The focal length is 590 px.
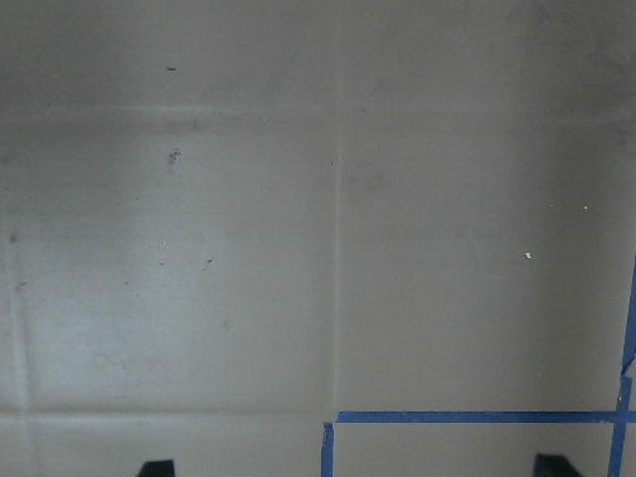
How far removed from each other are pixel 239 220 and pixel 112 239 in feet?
0.323

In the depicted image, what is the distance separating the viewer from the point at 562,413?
47.8 centimetres

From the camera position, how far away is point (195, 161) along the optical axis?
0.435 meters

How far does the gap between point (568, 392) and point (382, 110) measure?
27.2cm

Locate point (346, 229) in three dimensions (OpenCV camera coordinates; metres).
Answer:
(0.022, -0.007, 0.446)

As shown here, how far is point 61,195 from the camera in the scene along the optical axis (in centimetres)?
43.7

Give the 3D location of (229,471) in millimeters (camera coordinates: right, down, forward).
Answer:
(-74, 195, 481)

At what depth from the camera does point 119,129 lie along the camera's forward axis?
0.429 meters

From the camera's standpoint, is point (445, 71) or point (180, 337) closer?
point (445, 71)

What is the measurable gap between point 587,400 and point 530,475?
3.11 inches

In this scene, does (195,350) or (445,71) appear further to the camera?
(195,350)

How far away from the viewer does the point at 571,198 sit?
17.53 inches

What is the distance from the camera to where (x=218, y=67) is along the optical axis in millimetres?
423

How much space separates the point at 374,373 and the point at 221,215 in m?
0.175

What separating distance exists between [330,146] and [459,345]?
0.187 metres

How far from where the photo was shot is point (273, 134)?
1.419 feet

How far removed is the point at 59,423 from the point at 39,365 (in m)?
0.052

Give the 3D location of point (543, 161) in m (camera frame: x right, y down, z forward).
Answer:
(0.167, -0.057, 0.440)

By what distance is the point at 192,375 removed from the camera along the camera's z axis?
46.5 cm

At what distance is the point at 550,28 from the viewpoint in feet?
1.389

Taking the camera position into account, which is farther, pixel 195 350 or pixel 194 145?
pixel 195 350
